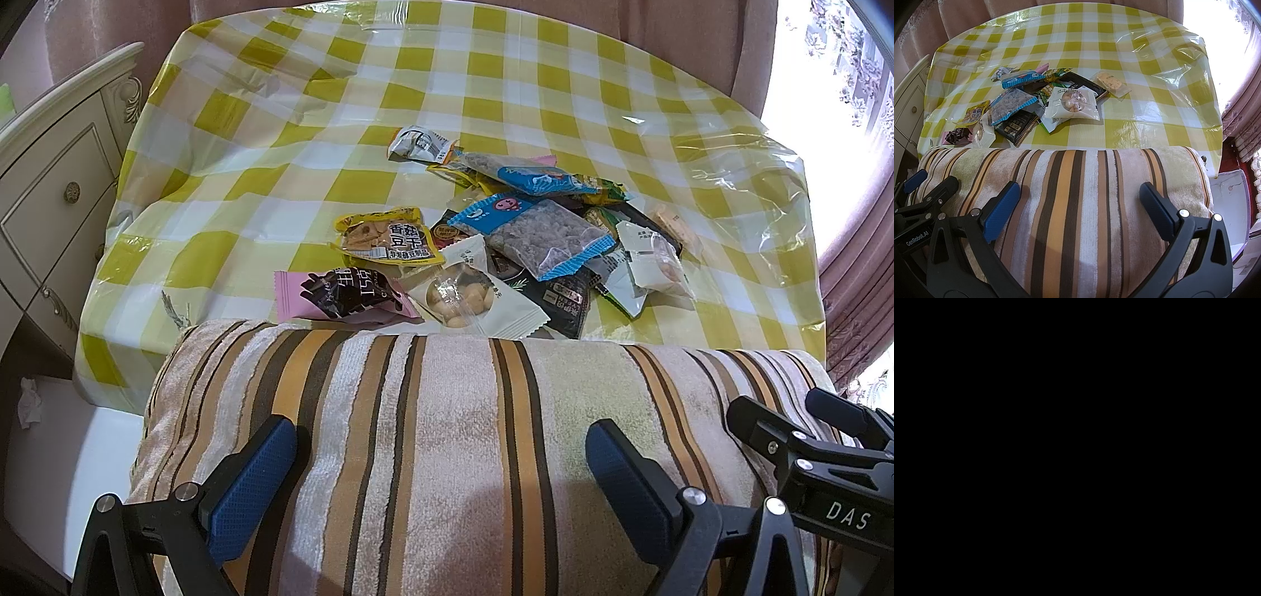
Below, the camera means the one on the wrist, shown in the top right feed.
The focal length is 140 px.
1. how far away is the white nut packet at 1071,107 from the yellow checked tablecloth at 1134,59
Best guess: 11.2 inches.
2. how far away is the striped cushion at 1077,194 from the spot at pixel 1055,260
Best guess: 2.2 inches.
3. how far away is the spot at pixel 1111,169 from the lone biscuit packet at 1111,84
Best guess: 8.0 inches.
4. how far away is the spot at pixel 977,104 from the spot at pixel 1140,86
Best guess: 15.5 inches.
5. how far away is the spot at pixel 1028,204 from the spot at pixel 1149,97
Best guess: 11.4 inches.
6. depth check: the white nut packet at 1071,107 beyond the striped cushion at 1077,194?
Yes.
